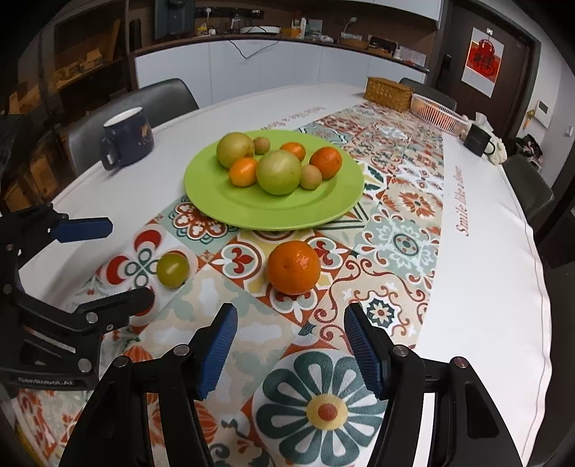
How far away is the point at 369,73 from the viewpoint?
1.30m

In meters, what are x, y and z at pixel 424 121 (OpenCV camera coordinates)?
(0.489, -0.460, 0.608)

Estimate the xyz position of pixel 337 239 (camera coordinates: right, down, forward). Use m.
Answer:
(0.046, -0.008, 0.216)

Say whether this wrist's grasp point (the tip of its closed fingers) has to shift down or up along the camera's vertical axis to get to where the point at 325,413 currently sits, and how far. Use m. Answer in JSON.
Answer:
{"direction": "down", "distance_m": 0.077}

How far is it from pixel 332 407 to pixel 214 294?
4.95 inches

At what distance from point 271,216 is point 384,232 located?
12.4cm

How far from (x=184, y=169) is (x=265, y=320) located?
24.5 centimetres

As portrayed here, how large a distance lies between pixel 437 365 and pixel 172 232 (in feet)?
0.78

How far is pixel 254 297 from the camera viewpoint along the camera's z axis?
0.563 feet

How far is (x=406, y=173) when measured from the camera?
31.9 centimetres

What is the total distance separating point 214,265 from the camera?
18.7 cm

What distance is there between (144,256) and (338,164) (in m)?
0.24

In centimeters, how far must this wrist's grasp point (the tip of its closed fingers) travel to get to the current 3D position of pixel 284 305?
4.2

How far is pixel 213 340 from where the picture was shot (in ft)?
0.28

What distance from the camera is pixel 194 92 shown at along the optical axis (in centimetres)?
82.9

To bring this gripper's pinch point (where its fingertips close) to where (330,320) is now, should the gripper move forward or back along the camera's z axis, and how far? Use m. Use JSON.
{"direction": "forward", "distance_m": 0.035}

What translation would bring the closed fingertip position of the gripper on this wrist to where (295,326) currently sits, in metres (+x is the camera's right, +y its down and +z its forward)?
(0.002, 0.023, 0.031)

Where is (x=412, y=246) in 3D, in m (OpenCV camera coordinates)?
(0.134, 0.000, 0.218)

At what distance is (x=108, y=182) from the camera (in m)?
0.26

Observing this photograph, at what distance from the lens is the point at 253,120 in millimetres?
405

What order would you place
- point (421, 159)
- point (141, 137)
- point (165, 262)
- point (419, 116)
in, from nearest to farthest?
1. point (165, 262)
2. point (141, 137)
3. point (421, 159)
4. point (419, 116)

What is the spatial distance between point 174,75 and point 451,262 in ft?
3.85

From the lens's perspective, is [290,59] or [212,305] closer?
[212,305]

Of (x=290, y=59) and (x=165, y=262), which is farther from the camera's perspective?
(x=290, y=59)

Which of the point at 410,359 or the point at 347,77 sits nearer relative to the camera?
the point at 410,359

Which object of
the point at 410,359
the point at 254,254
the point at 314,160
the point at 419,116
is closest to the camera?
the point at 410,359

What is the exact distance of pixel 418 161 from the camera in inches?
14.23
